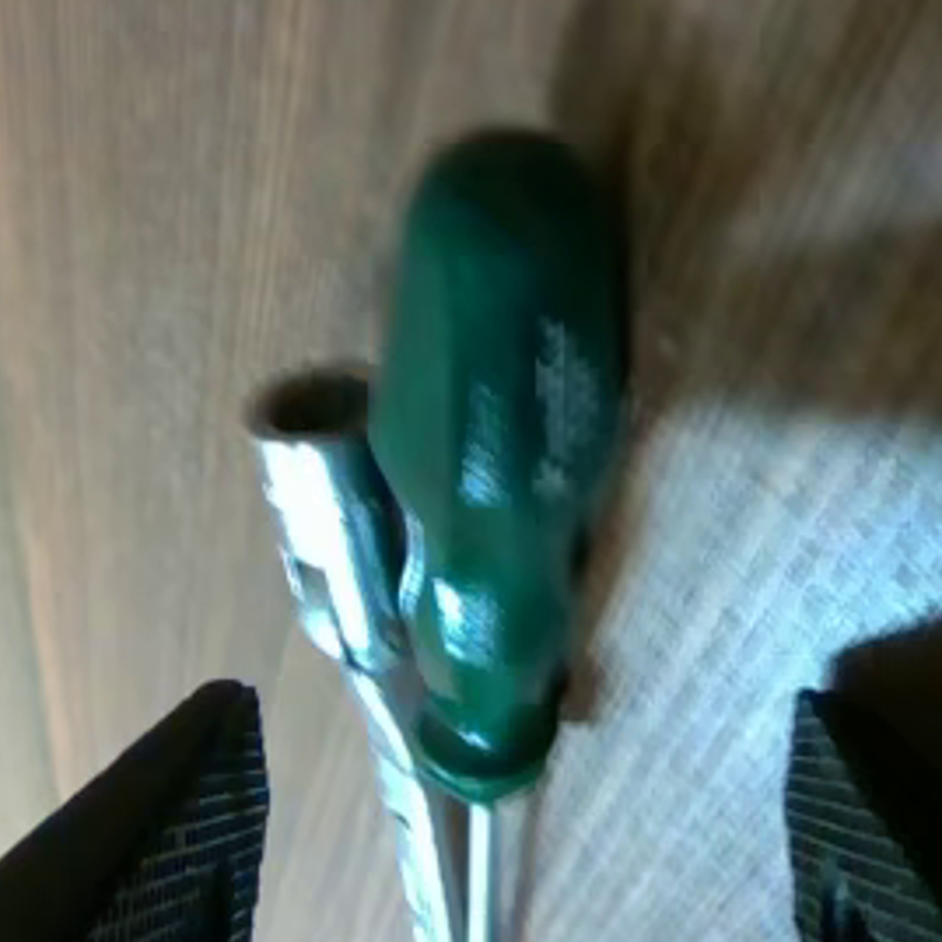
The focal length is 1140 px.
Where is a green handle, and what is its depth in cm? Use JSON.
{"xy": [502, 358], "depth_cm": 8.5}
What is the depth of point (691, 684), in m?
0.110
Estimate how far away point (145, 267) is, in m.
0.174
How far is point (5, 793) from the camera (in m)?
0.354
